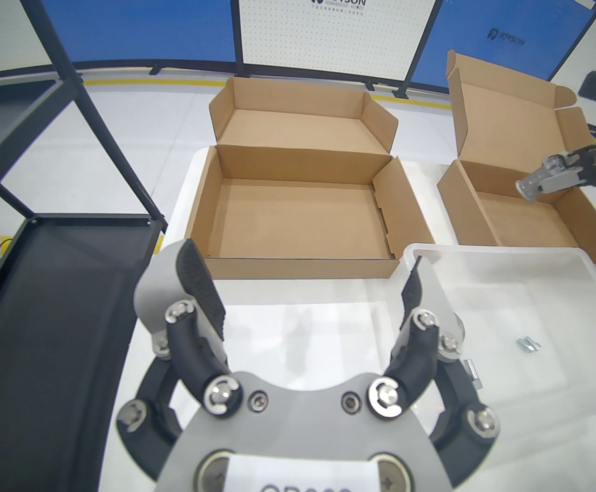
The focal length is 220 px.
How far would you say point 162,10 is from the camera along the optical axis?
1355mm

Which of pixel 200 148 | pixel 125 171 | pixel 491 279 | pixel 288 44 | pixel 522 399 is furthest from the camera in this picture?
pixel 288 44

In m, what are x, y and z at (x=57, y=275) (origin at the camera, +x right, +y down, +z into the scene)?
(-0.537, 0.061, 0.463)

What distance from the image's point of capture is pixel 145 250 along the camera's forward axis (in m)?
0.516

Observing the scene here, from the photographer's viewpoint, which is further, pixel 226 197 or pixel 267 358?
pixel 226 197

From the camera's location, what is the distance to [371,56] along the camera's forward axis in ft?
5.270

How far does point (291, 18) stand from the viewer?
1.406 m

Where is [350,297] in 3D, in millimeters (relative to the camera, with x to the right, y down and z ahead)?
(77, 71, 317)

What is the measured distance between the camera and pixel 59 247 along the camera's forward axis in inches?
19.66

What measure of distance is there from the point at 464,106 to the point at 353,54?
1.662 meters

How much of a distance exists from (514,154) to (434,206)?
0.704 ft

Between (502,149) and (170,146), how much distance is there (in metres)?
1.576

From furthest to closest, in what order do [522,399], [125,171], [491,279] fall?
[125,171]
[491,279]
[522,399]

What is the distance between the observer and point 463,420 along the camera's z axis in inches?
2.46

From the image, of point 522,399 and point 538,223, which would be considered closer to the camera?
point 522,399

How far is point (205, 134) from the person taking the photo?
143.9cm

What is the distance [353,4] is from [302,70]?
513mm

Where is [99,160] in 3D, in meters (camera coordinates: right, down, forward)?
(-1.149, -0.505, 1.230)

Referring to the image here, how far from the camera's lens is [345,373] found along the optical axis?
0.269 meters

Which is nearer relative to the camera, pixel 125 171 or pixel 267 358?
pixel 267 358

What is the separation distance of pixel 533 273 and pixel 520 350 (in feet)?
0.420

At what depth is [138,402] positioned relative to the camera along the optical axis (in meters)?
0.068

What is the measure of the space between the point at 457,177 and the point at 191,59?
2.148 m
